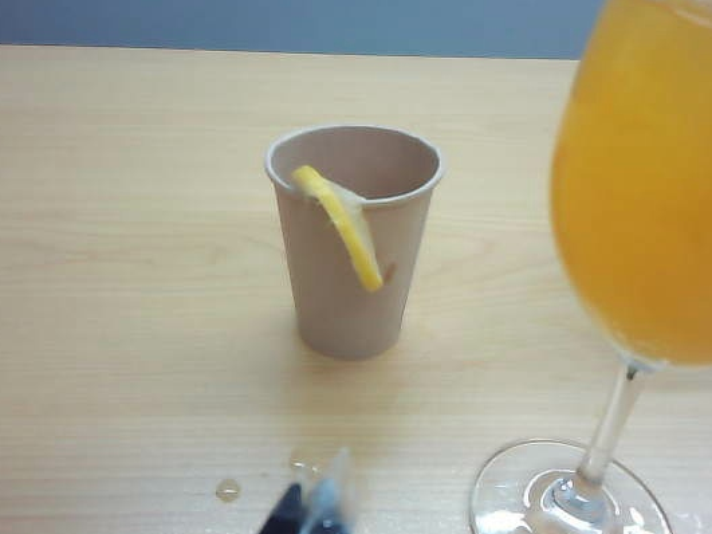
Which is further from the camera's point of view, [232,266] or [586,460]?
[232,266]

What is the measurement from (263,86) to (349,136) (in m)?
0.328

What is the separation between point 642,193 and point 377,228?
0.412 ft

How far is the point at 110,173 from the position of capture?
0.434 m

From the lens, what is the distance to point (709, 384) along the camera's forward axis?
0.939 ft

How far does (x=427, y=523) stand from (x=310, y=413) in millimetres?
69

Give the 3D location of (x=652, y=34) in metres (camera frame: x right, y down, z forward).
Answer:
(0.057, -0.045, 0.116)

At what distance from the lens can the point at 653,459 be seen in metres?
0.252

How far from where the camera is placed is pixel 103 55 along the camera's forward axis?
0.640 metres

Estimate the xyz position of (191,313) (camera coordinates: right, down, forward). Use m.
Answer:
(-0.085, 0.024, 0.317)

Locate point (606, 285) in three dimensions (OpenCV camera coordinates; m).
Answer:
(0.057, 0.004, 0.138)

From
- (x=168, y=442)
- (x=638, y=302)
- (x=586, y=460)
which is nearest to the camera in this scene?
(x=638, y=302)

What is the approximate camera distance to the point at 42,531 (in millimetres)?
220

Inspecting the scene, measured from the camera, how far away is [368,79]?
0.609m

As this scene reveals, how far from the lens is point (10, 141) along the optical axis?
47.2 centimetres

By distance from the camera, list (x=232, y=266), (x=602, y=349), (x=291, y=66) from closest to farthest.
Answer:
(x=602, y=349), (x=232, y=266), (x=291, y=66)

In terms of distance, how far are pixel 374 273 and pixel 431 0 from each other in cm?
51.8

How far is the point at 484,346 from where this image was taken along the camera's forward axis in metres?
0.303

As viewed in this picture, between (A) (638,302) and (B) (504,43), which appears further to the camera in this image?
(B) (504,43)

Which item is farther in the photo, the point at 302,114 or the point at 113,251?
the point at 302,114

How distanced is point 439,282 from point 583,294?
0.198 metres

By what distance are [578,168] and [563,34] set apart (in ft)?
2.006

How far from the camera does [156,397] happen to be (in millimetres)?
271
